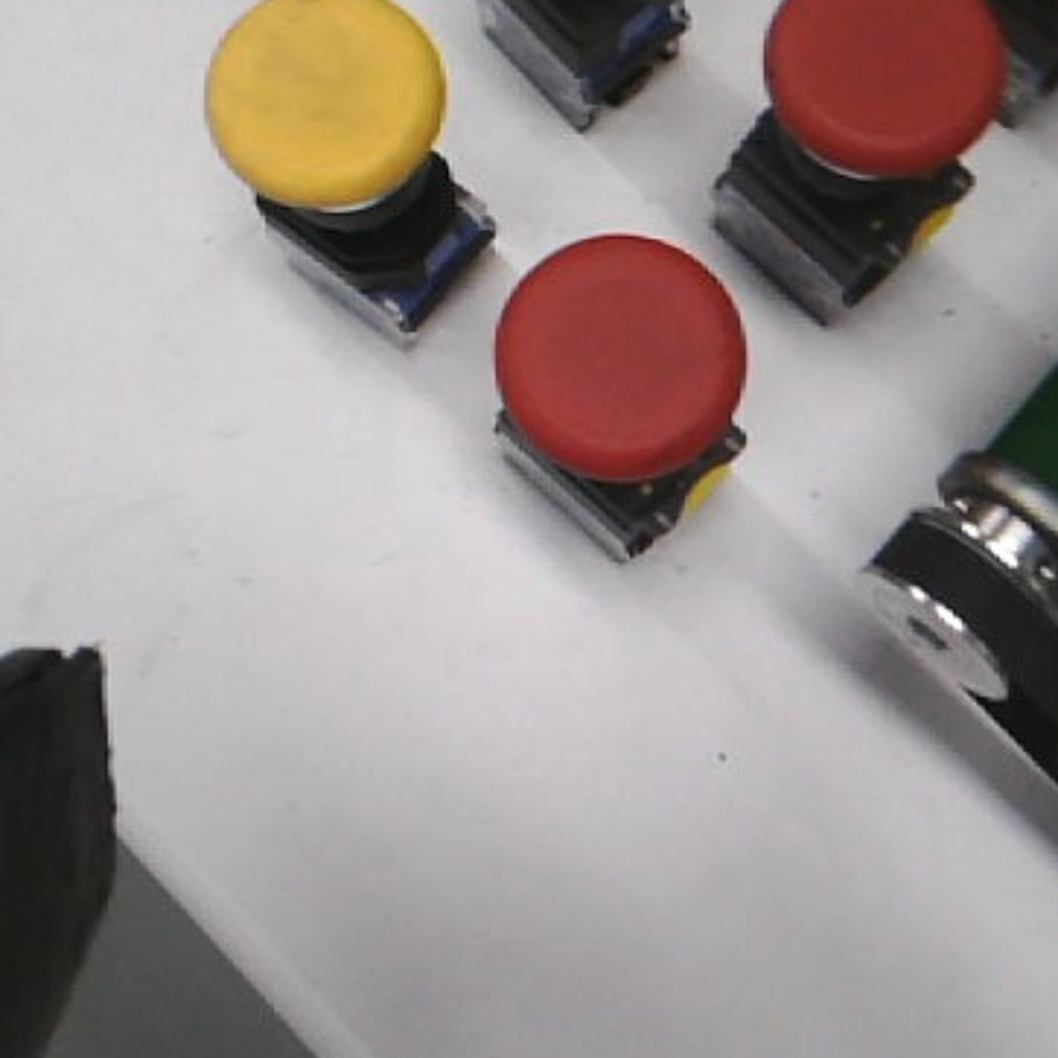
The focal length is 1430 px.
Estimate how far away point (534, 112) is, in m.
0.31
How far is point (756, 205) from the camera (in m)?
0.27
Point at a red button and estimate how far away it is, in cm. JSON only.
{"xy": [619, 357], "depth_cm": 21.5}
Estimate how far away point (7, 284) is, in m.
0.30
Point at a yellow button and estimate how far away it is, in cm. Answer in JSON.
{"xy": [327, 80], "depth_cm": 22.6}
